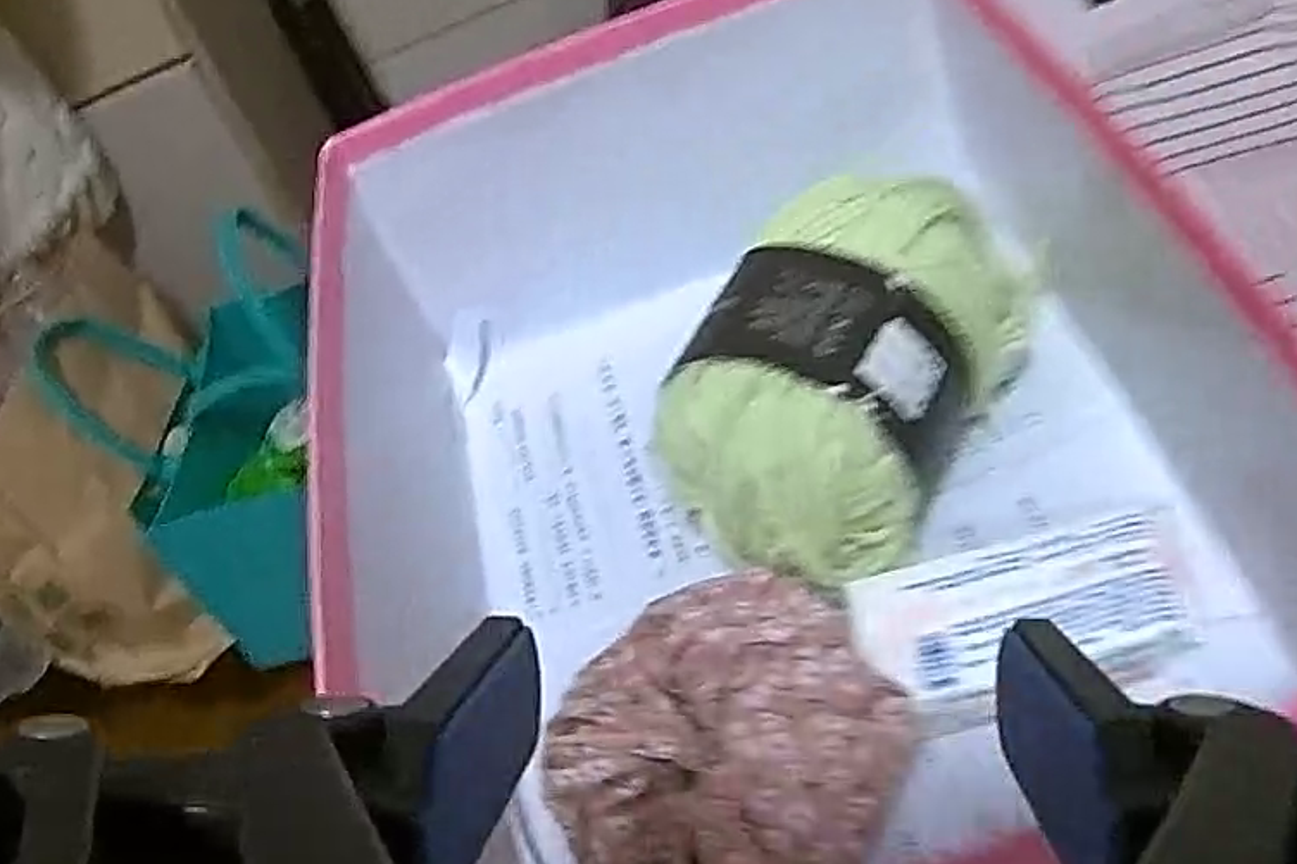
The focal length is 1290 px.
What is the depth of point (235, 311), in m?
1.101
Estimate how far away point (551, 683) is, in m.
0.353
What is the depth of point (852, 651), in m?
0.303
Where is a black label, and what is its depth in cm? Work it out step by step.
Pixel: (802, 313)
Edges: (720, 291), (966, 418)
Apparent size = √((966 − 720)² + (418 − 291)²) = 277 px
True size ≈ 7.4 cm
Depth = focal length × true size ÷ apparent size = 1290 × 7.4 ÷ 277 = 34.5 cm
